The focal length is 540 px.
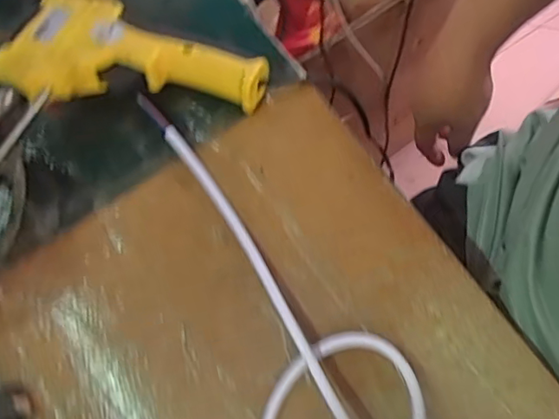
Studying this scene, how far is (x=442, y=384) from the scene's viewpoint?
0.296m

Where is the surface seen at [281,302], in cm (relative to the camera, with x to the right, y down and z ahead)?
(0.2, 5.6, 32.3)

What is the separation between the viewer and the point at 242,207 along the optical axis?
1.161 feet

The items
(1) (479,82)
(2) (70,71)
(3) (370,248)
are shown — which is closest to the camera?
(3) (370,248)

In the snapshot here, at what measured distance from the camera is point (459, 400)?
29.1 cm

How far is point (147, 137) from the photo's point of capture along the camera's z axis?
37.8cm

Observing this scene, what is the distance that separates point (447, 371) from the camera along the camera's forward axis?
0.978 ft

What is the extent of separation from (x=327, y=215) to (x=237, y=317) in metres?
0.083

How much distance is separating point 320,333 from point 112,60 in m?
0.214

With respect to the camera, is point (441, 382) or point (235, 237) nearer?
point (441, 382)

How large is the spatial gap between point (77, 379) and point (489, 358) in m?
0.243

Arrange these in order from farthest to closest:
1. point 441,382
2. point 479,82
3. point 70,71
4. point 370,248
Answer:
point 479,82 > point 70,71 > point 370,248 > point 441,382

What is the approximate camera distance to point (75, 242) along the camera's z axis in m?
0.366

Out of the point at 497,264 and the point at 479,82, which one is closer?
the point at 497,264

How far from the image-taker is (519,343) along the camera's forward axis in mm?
296

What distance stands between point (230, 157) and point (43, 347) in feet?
0.528

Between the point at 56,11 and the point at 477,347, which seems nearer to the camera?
the point at 477,347

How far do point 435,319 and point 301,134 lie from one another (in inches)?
5.96

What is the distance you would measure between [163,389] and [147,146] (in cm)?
15.5

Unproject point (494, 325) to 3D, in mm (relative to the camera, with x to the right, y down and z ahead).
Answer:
(128, 69, 302)

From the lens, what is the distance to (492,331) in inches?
11.83

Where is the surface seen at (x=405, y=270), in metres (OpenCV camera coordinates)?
(0.077, 0.038, 0.323)

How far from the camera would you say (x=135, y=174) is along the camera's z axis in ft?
1.236
